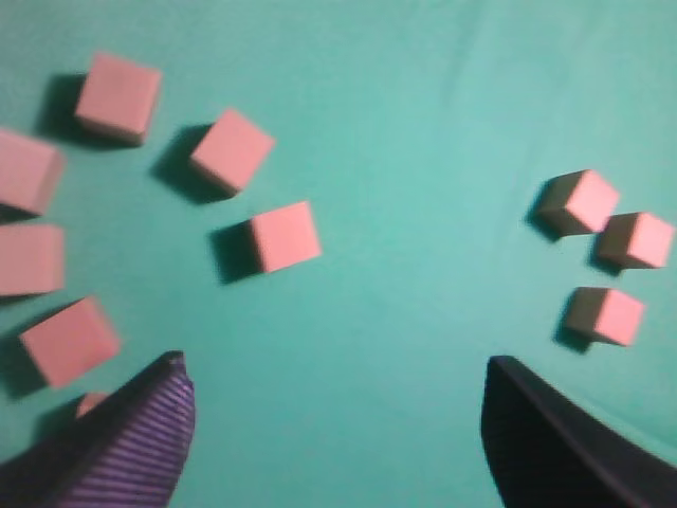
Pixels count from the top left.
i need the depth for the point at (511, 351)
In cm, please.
around 34.2 centimetres
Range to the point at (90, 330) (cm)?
around 23.4 centimetres
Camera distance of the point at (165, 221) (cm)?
around 27.3 centimetres
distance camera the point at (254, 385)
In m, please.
around 0.287 metres
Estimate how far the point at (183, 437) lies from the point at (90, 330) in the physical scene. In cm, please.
around 14.7 centimetres
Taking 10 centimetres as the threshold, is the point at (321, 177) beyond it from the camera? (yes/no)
yes
